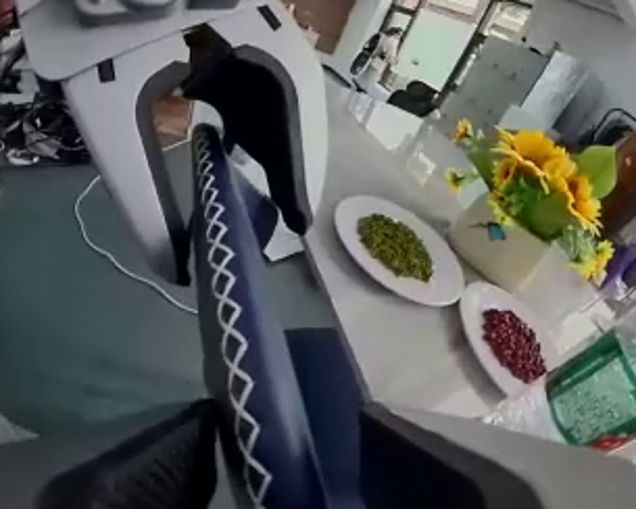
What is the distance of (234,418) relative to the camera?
0.083 meters

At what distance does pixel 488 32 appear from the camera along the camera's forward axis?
3581 mm

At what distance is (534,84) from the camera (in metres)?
2.635

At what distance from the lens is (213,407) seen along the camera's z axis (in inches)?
3.52

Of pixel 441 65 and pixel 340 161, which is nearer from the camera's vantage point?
pixel 340 161

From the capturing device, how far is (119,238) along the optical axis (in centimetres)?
106.8

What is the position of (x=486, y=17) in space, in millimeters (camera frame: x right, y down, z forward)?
(2457, -3292, 3572)

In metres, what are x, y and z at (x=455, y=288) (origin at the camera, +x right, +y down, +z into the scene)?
(0.137, 0.034, 0.304)

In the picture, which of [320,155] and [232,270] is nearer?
[232,270]

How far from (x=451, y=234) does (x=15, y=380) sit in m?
1.093

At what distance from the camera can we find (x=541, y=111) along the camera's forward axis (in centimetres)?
258.6

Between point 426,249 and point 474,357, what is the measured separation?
123mm

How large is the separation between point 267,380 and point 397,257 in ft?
0.763

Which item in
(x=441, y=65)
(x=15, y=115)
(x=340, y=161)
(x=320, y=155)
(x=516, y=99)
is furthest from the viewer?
(x=441, y=65)

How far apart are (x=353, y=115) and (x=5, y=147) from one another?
1.639 meters

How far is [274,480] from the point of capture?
7.2cm

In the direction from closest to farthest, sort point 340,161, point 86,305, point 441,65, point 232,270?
point 232,270
point 340,161
point 86,305
point 441,65

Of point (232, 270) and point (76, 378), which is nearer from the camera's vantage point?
point (232, 270)

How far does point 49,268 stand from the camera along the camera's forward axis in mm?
859

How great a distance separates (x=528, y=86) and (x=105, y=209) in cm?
374.1

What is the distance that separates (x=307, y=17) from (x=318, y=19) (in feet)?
0.709

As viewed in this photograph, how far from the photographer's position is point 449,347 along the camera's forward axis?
0.260m

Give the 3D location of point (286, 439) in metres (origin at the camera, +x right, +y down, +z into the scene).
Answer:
(-0.008, 0.051, 0.079)
